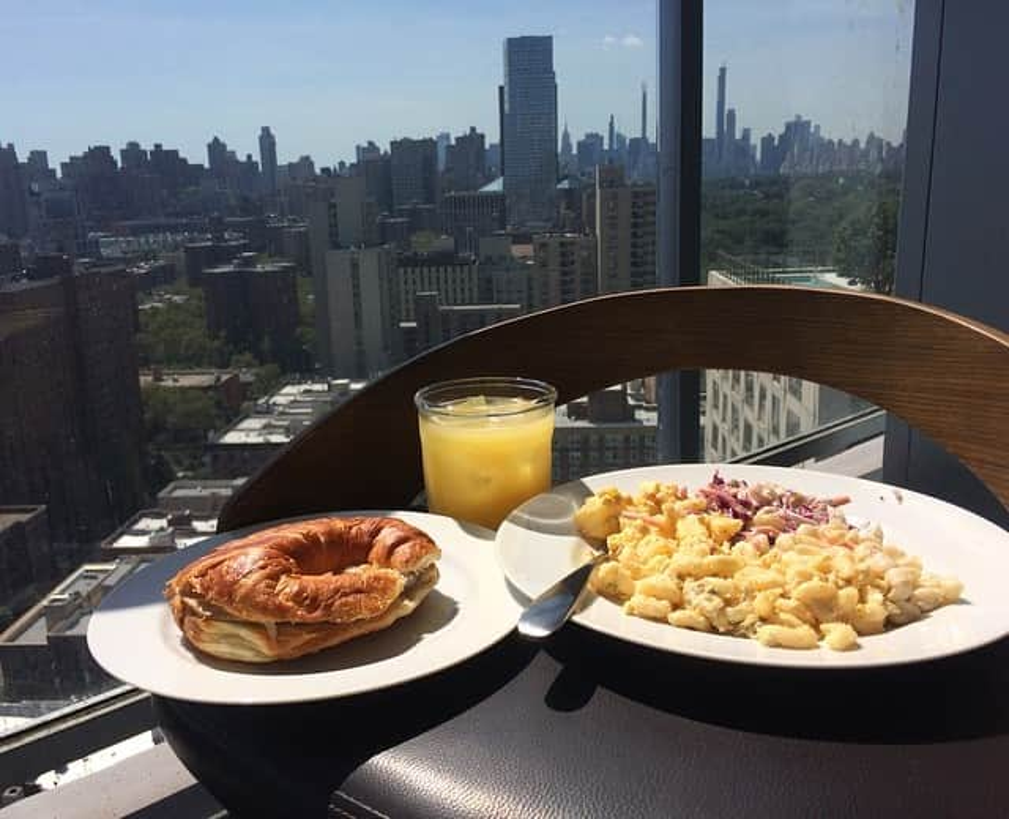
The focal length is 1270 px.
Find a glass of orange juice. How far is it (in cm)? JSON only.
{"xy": [484, 445], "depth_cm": 79.6}
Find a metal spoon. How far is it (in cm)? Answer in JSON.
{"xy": [558, 600], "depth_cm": 63.0}
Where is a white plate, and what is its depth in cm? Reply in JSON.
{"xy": [325, 673], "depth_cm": 59.4}
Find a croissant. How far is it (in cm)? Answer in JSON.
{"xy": [303, 587], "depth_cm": 61.2}
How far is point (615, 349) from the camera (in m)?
1.00
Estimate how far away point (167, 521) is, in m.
1.14
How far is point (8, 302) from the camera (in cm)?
105.7
